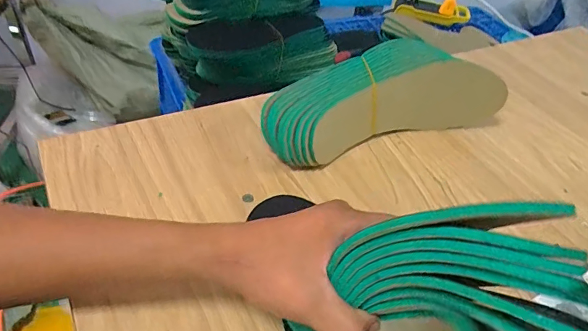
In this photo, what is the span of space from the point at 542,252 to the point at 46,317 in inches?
48.65

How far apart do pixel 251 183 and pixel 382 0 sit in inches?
46.52

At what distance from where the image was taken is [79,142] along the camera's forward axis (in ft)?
1.483

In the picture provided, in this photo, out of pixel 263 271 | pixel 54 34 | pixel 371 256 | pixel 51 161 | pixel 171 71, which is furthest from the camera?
pixel 54 34

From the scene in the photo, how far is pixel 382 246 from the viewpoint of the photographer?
0.218 m

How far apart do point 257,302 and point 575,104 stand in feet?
1.815

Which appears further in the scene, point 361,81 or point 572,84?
point 572,84

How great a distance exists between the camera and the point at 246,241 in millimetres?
266

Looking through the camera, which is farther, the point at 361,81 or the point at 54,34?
the point at 54,34

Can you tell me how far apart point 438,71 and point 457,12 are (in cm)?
85.3

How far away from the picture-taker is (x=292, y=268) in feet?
0.810

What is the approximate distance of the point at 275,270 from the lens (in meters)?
0.248

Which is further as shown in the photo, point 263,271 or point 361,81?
point 361,81

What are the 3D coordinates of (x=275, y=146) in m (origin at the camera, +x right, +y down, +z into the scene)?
(-0.018, -0.019, 0.428)

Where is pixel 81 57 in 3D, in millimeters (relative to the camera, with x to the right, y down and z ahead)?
(-738, -376, 1530)

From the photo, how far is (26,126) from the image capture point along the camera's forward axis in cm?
155.9

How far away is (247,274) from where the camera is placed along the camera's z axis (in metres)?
0.254

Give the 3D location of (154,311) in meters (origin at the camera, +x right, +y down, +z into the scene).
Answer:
(-0.103, 0.107, 0.324)

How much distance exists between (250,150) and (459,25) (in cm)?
98.0

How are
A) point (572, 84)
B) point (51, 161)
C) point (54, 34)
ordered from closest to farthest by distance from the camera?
point (51, 161), point (572, 84), point (54, 34)

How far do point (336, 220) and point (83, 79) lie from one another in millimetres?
1542

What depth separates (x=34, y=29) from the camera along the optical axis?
1533 mm

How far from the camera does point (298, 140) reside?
0.422m
